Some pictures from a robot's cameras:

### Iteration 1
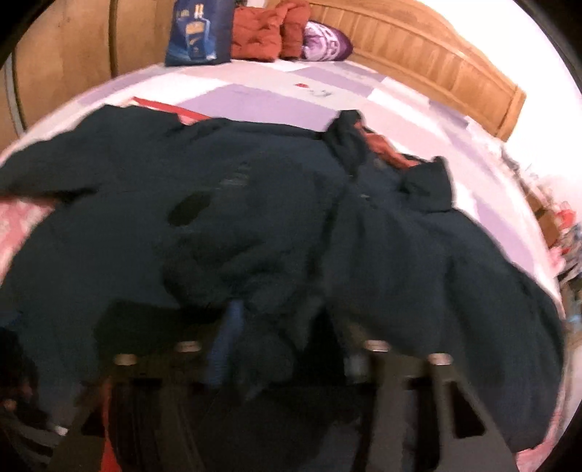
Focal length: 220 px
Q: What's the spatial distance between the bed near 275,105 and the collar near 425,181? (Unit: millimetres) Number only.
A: 331
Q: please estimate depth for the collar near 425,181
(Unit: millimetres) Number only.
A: 227
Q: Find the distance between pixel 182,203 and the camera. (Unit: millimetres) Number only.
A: 164

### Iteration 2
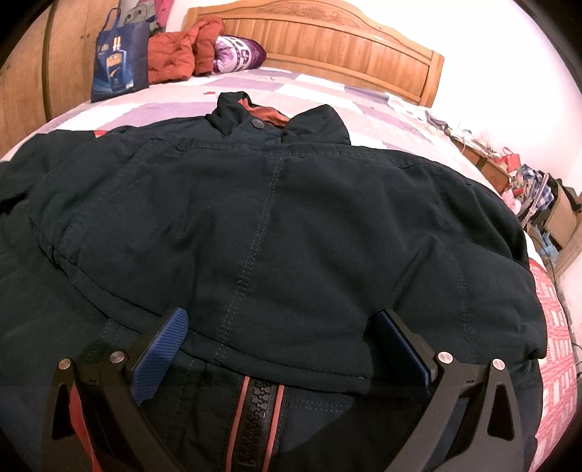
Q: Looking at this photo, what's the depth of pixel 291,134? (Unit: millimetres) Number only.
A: 247
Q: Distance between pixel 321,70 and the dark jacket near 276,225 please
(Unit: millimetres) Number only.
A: 1667
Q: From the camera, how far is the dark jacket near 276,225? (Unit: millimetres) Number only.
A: 131
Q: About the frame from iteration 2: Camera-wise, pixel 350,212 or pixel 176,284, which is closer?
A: pixel 176,284
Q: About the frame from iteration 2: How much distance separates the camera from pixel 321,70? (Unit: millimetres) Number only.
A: 1221
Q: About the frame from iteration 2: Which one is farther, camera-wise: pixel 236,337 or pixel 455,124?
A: pixel 455,124
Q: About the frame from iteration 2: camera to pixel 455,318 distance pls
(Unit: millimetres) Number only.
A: 100
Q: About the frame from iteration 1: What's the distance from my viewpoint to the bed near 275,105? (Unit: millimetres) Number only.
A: 396
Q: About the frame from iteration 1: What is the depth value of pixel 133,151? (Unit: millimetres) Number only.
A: 201
